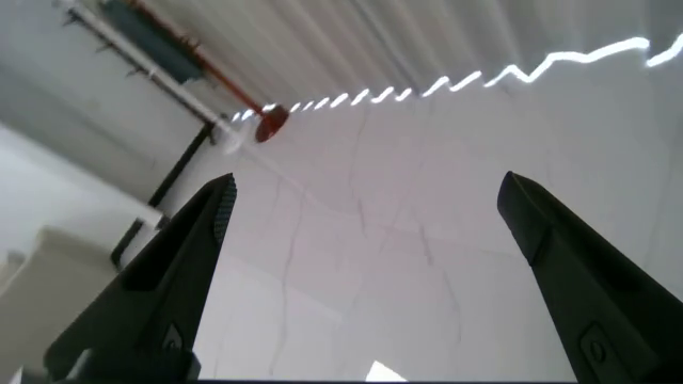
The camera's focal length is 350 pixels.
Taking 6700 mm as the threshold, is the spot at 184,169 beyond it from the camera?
nope
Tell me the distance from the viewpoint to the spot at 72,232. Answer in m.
Depth: 2.87 m.
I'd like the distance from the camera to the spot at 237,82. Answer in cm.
I'd say 273 cm.
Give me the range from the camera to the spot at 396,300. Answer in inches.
That's 48 in.
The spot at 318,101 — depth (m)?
Maybe 2.47 m.
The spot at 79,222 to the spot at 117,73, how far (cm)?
Close to 133 cm.
